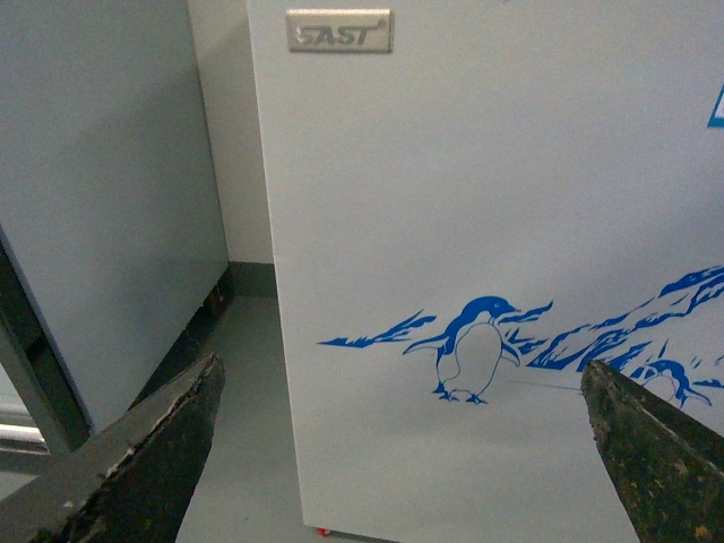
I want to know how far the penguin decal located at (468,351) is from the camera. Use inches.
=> 16.2 inches
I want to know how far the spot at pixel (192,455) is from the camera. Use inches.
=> 3.4 inches
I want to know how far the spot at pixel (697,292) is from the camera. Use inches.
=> 13.5 inches
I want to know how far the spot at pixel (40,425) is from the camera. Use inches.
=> 24.2 inches
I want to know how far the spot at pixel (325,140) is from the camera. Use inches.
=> 13.0 inches
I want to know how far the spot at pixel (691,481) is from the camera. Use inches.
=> 2.8 inches
